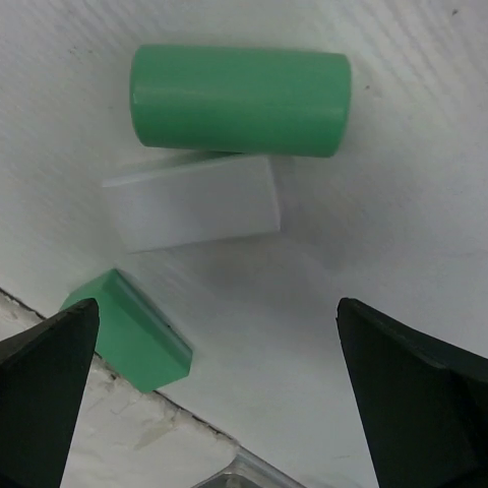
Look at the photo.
- length (the white block at [193, 203]): 2.5 inches
- proximity winner the green rectangular block at [127, 342] vs the green cylinder: the green cylinder
- width across the white block at [193, 203]: 1.2 inches
- the white block at [193, 203] depth (from camera): 5.7 inches
